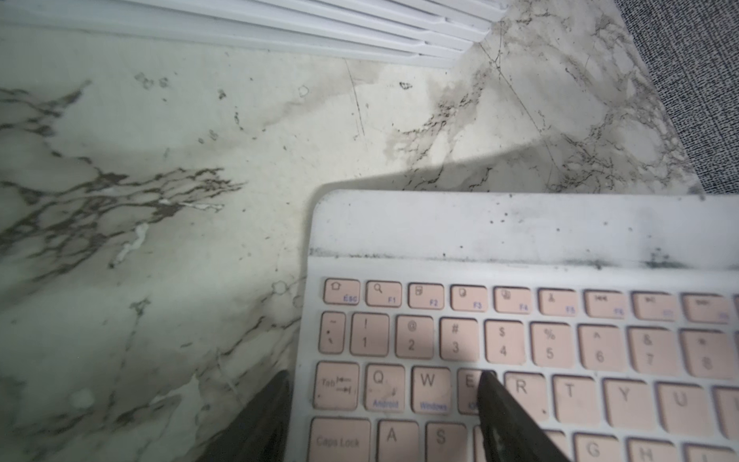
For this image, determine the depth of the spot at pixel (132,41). 86 millimeters
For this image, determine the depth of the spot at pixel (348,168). 111 millimeters
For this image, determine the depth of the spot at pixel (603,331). 90 millimeters
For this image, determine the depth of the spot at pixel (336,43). 117 millimeters
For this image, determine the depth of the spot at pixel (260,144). 98 millimeters
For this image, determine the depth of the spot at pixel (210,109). 93 millimeters
